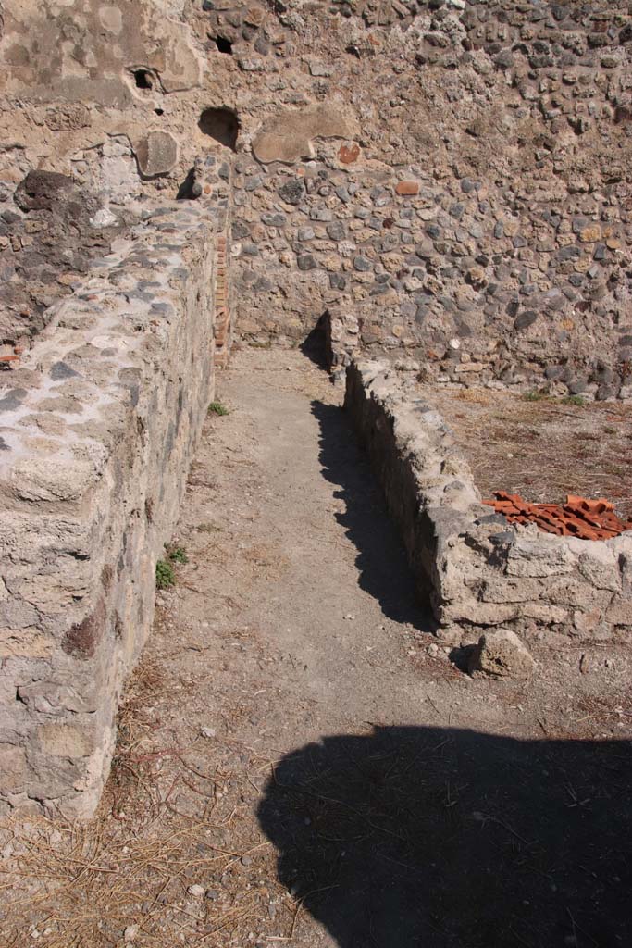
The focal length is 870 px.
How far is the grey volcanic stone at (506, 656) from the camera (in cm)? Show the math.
Endpoints: (469, 664), (535, 664)
Real size ≈ 29.2 cm
Size in pixels = 535 − 469 = 66 px
Distance from the camera = focal length × real size / size in pixels = 870 × 29.2 / 66 = 384.9 cm
